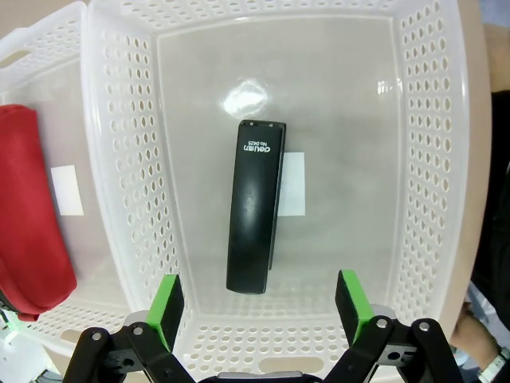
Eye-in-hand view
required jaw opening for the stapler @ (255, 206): 2.9 centimeters
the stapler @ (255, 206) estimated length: 11.5 centimeters
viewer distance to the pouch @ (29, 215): 21.3 centimeters
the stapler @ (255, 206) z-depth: 18.2 centimeters
